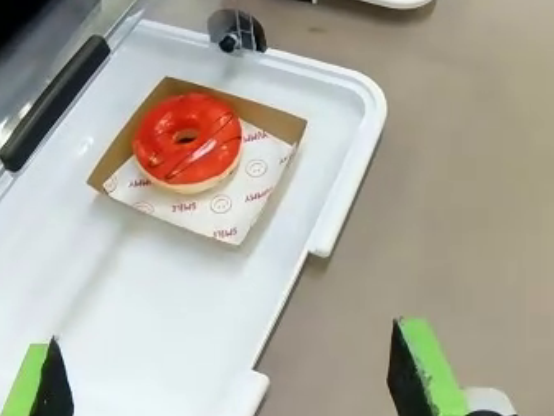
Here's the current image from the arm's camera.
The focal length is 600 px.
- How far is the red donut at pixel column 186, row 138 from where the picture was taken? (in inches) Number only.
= 19.1
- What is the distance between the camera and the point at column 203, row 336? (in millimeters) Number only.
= 430
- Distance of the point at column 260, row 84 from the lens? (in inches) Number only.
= 21.1
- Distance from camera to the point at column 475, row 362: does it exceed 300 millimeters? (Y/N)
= Y
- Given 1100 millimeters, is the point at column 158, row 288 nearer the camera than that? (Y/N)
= Y
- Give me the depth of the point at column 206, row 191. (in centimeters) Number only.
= 48.7
